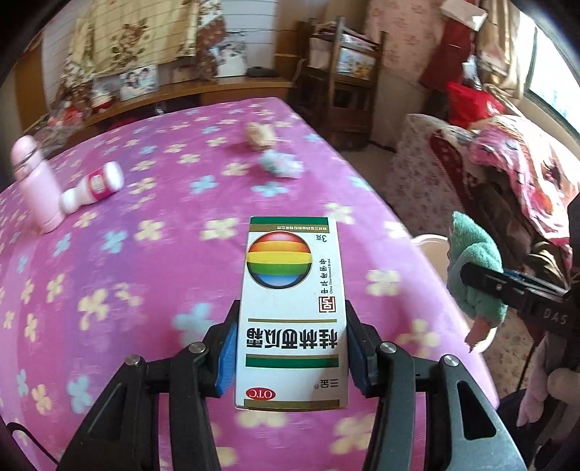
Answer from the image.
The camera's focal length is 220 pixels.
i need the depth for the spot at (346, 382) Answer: Roughly 8.3 cm
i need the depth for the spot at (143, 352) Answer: Roughly 14.5 cm
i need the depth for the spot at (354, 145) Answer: Roughly 134.7 cm
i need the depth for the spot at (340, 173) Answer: Roughly 34.0 cm
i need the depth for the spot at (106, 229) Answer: Roughly 22.0 cm
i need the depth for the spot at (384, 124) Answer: Roughly 131.2 cm
